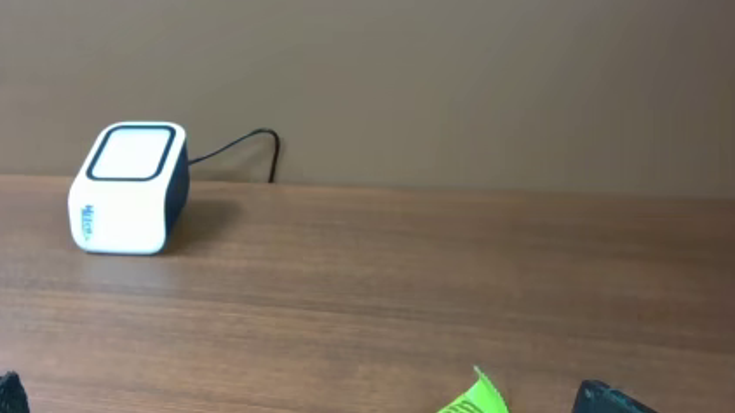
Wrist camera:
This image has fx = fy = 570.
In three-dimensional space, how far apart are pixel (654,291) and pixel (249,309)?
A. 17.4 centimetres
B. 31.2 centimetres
B.
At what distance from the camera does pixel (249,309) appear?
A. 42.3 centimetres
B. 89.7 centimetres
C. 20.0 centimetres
A.
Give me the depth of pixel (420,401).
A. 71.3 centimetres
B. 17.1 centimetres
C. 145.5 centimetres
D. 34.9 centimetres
D.
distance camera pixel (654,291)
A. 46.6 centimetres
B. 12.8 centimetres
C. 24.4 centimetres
A.
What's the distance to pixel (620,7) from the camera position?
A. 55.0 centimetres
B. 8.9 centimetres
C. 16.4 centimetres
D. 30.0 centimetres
A.
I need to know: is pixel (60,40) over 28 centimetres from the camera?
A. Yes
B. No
A.
